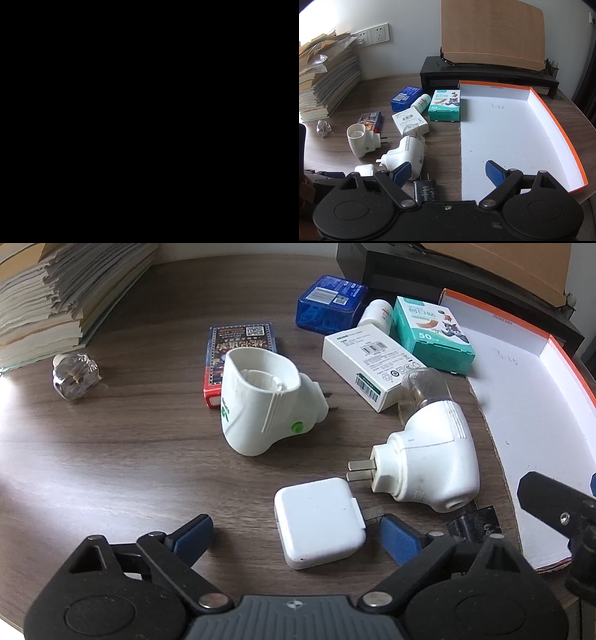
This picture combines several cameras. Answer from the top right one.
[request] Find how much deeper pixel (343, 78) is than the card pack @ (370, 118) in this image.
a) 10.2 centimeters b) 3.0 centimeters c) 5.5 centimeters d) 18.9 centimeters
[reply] a
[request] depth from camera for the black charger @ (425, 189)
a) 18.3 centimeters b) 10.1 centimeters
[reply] a
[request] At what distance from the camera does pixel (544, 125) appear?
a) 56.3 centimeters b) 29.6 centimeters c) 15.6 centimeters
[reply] b
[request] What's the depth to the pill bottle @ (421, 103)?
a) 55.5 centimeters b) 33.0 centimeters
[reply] b
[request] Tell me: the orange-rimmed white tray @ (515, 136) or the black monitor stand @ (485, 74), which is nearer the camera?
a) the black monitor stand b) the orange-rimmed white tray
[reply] b
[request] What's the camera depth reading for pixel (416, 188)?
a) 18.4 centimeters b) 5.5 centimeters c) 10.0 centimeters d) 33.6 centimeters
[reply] a
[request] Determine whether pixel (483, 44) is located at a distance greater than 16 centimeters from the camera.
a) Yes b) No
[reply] a
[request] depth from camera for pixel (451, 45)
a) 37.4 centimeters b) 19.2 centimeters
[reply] a
